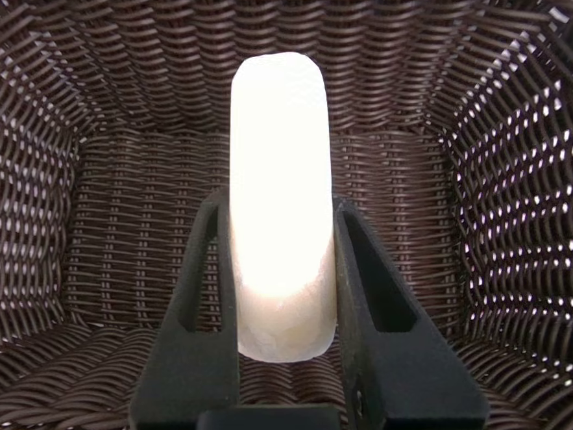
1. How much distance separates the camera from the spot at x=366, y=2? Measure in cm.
Looks like 19.3 cm.
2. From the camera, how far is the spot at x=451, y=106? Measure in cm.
Depth: 25.2 cm.
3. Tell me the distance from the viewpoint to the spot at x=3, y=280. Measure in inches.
I'd say 7.7 in.
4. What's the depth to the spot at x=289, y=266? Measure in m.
I'd say 0.147 m.
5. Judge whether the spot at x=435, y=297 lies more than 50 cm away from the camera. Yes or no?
no
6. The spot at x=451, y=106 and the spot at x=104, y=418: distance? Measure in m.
The distance is about 0.235 m.
